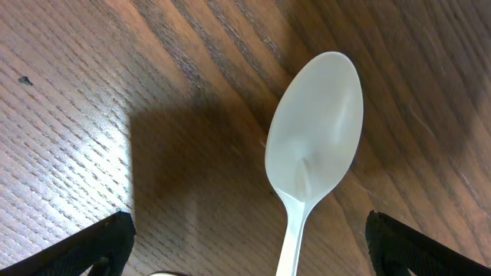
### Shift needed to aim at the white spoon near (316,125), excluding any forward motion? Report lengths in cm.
right: 3 centimetres / up: 3 centimetres

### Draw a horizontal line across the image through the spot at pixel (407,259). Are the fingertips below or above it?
above

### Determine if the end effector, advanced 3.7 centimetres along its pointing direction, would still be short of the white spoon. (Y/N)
N

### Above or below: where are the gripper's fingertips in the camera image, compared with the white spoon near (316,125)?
below

